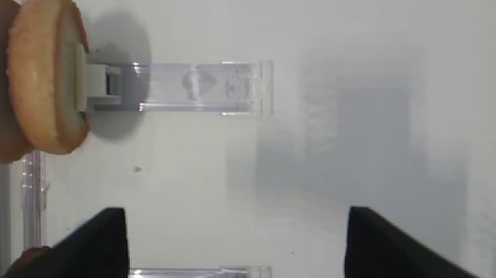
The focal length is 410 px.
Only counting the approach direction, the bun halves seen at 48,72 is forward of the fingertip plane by 9.7 centimeters.
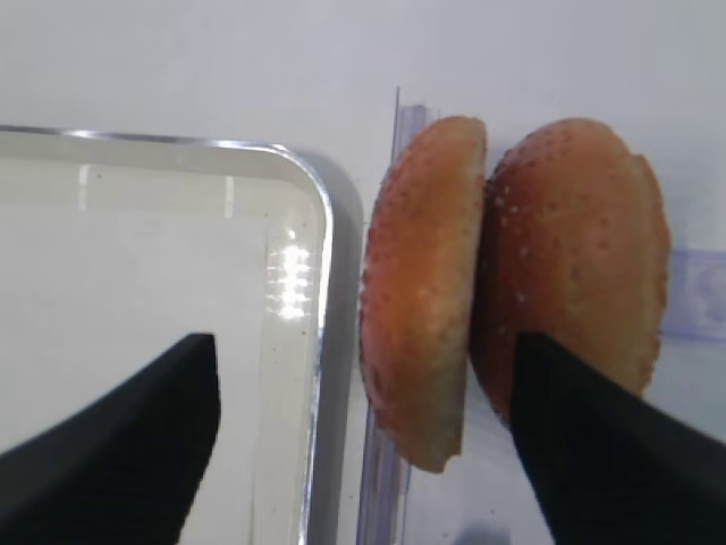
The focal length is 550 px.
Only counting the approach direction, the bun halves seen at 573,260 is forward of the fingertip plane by 0.8 centimeters.
